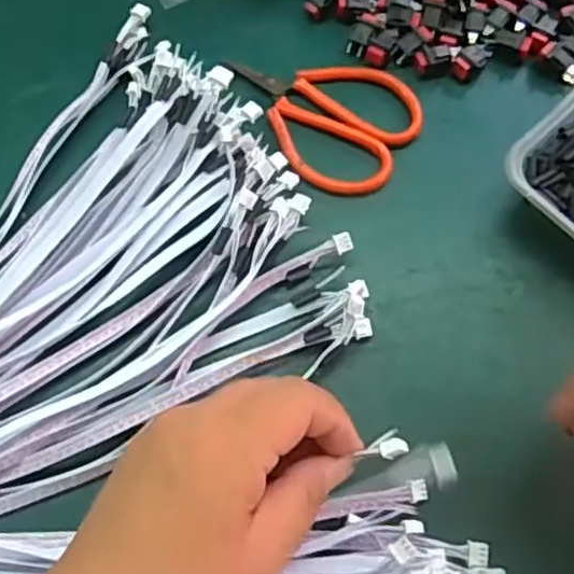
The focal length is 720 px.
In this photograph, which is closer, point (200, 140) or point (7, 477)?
point (7, 477)

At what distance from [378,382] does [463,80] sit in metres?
0.180

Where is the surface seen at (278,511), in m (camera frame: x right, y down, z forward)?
(-0.003, 0.077, 0.253)

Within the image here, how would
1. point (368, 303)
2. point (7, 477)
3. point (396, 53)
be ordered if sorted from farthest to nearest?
point (396, 53)
point (368, 303)
point (7, 477)

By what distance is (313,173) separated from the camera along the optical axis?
14.89 inches

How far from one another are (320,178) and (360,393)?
0.114 meters

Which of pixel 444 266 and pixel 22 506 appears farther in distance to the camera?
pixel 444 266

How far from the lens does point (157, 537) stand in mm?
232

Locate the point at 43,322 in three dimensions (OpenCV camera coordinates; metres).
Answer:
(-0.119, 0.017, 0.352)

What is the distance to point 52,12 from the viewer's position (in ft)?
1.422

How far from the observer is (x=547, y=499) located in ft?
1.073

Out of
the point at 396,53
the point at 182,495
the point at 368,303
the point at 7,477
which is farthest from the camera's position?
the point at 396,53

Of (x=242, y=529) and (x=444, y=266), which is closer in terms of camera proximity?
(x=242, y=529)

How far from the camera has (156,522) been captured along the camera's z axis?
23.3cm

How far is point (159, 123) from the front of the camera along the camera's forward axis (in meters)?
0.371

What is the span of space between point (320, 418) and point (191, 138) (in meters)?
0.171

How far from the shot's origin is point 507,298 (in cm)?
35.8

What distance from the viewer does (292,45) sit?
417mm

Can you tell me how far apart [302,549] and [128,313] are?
5.39 inches

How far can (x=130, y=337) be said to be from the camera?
35.2cm

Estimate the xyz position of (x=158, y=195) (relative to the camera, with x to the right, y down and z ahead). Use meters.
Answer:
(-0.066, -0.048, 0.368)

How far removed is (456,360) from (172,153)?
175 mm

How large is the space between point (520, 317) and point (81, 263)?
219 millimetres
